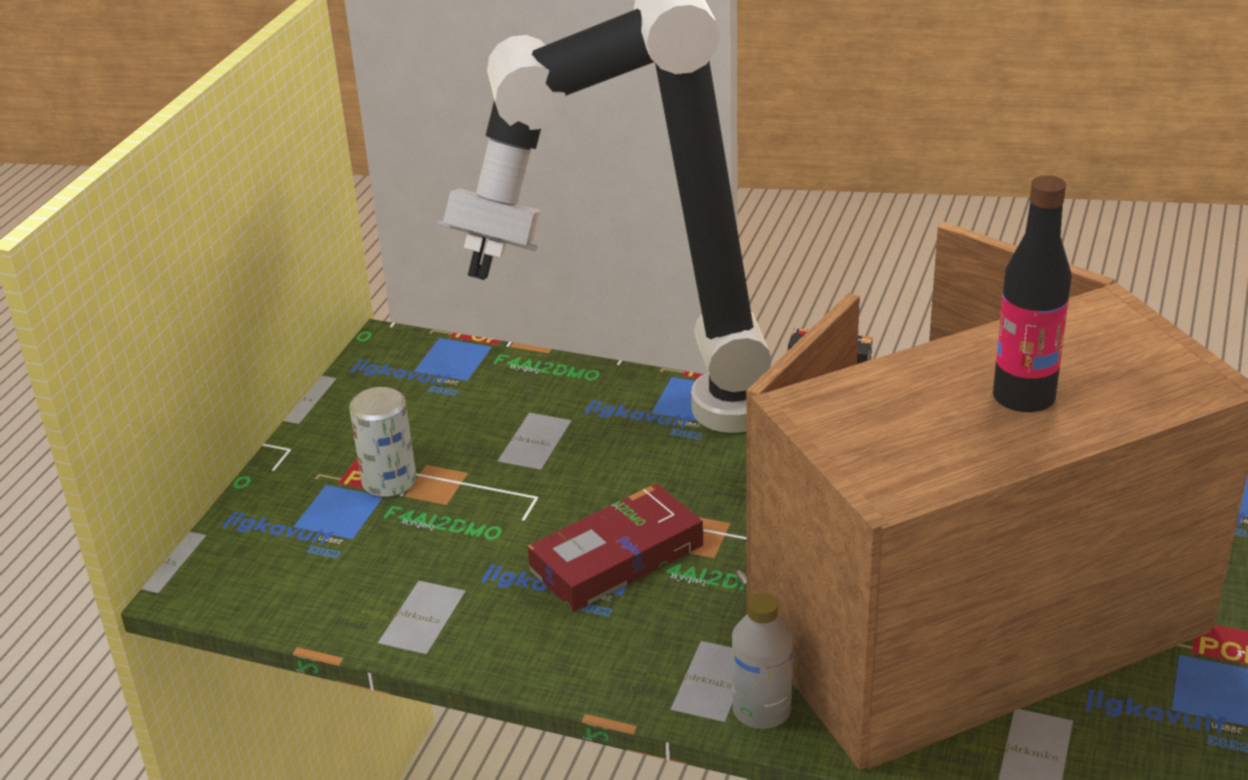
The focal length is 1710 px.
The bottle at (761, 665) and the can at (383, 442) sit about 0.57 m from each other.
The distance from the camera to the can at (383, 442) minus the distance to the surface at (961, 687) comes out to 0.33 m.
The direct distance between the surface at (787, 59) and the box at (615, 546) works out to 2.42 m.
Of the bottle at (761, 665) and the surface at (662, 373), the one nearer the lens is the bottle at (761, 665).
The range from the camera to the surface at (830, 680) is 1.69 m.
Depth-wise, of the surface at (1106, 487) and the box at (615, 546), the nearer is the surface at (1106, 487).
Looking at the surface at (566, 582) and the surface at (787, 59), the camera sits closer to the surface at (566, 582).
